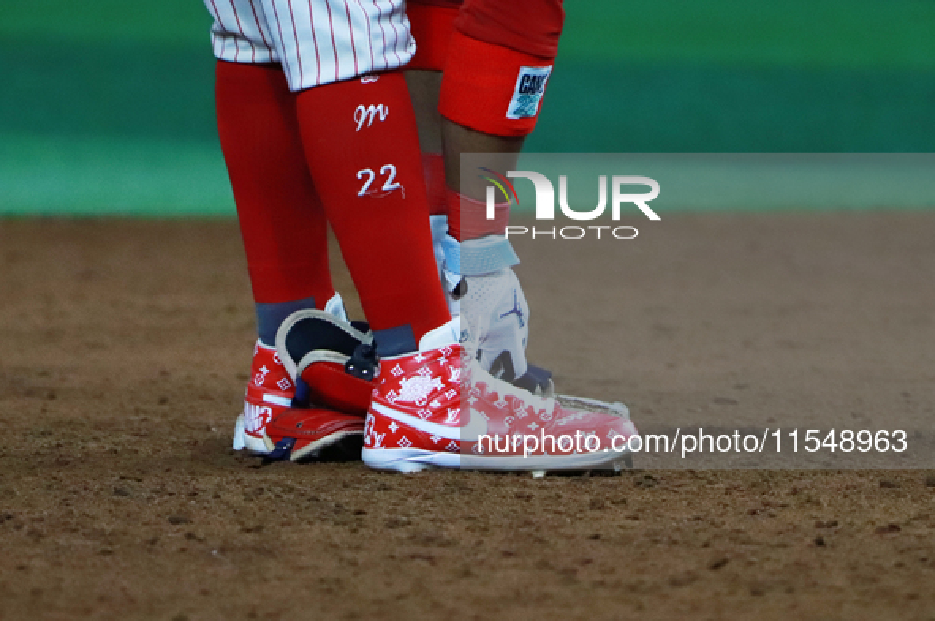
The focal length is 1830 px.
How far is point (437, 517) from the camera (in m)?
1.94
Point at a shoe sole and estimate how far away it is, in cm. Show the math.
Location: (491, 462)
Edges: (361, 455), (630, 462)
Span in the image = √((630 - 361)² + (462 - 455)²) = 269 px
Actual span ≈ 30.8 cm
Distance = focal length · actual span / span in the image = 1830 · 30.8 / 269 = 209.5 cm
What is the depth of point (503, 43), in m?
2.10
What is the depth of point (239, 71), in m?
2.14
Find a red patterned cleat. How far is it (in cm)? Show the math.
Location: (483, 417)
Edges: (372, 402), (625, 443)
Span in the image = √((625 - 372)² + (443 - 402)²) = 256 px
Actual span ≈ 29.3 cm
Distance = focal length · actual span / span in the image = 1830 · 29.3 / 256 = 209.4 cm
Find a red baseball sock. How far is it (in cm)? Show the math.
Location: (377, 198)
Edges: (345, 84), (415, 343)
Span in the image = √((415 - 345)² + (343 - 84)²) = 268 px
Actual span ≈ 29.9 cm
Distance = focal length · actual span / span in the image = 1830 · 29.9 / 268 = 204.2 cm
